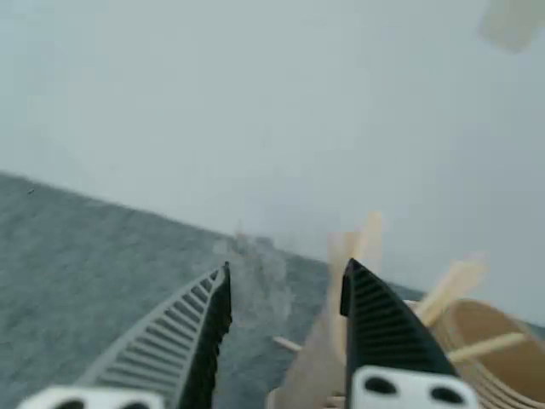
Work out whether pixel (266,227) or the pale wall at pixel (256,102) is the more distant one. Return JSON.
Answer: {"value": "pixel (266,227)"}
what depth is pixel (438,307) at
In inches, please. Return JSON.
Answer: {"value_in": 9.9}
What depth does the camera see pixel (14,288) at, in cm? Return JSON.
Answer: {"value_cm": 34.2}
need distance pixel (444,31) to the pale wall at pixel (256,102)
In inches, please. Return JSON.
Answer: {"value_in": 7.7}
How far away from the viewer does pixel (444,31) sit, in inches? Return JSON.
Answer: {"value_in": 14.6}
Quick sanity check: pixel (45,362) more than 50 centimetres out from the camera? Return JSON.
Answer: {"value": false}
